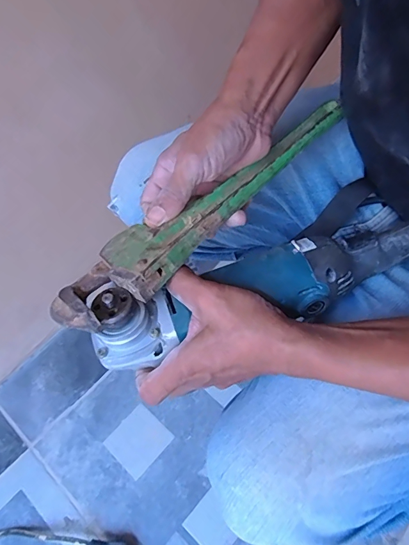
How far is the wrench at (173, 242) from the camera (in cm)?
34.2
